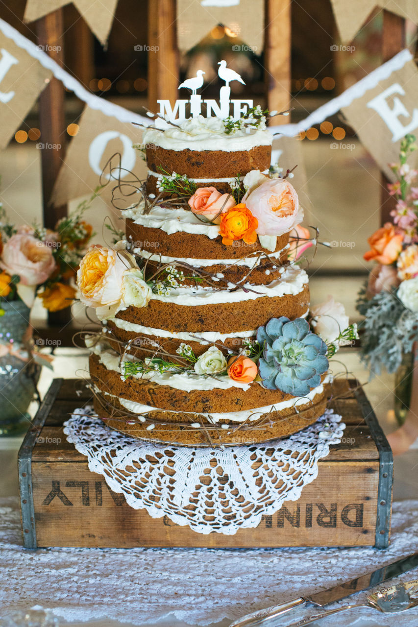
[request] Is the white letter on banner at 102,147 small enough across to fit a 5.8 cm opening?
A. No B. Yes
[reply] A
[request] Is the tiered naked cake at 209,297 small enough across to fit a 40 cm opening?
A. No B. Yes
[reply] B
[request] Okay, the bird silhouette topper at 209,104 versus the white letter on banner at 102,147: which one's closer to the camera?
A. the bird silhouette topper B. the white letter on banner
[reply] A
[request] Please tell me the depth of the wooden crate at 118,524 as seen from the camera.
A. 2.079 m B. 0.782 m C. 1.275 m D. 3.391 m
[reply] C
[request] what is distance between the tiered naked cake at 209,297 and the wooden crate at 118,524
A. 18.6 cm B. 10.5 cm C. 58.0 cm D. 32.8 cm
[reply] D
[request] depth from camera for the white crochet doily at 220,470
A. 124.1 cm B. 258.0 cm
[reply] A
